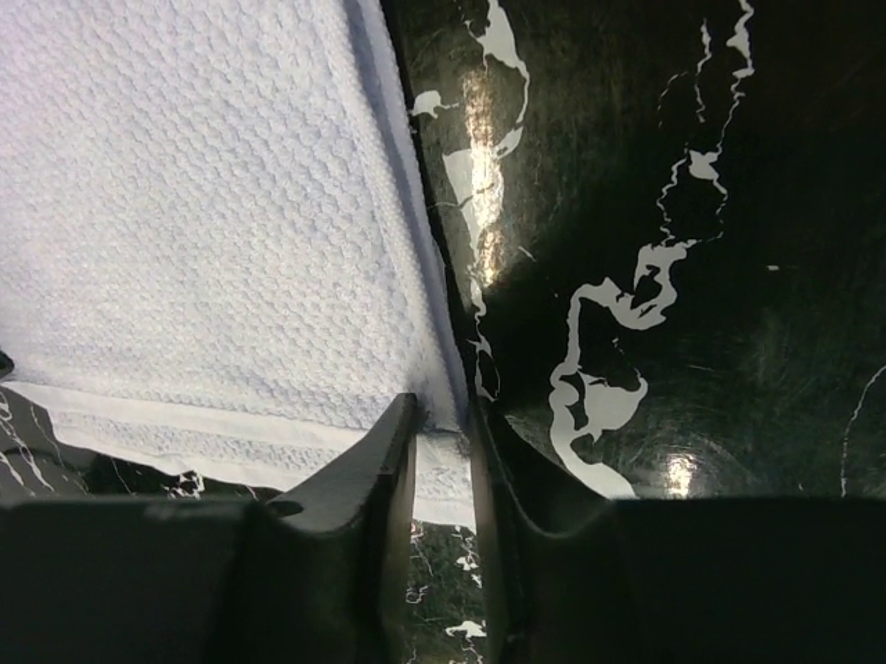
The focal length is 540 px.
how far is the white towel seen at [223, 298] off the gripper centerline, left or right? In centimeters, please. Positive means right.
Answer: -6.6
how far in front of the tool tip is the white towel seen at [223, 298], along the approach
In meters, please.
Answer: 0.034
